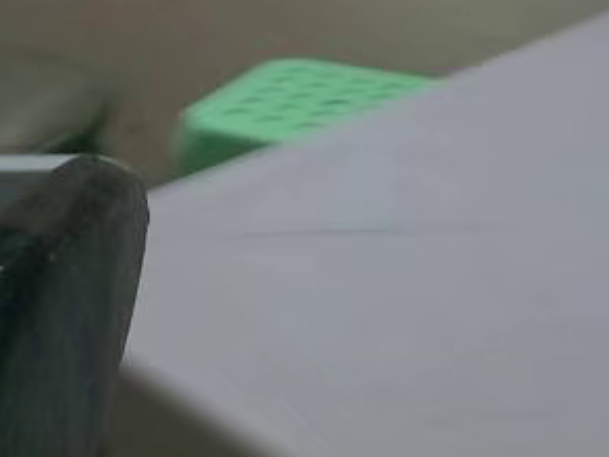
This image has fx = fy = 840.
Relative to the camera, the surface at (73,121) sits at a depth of 0.877 m.
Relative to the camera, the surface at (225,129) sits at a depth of 0.797 m.
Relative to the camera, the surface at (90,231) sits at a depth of 0.083 m.
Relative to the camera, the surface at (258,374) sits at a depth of 0.249 m.
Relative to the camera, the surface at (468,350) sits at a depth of 0.263 m.
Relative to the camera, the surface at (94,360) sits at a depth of 0.086 m.
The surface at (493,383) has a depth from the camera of 0.250 m.
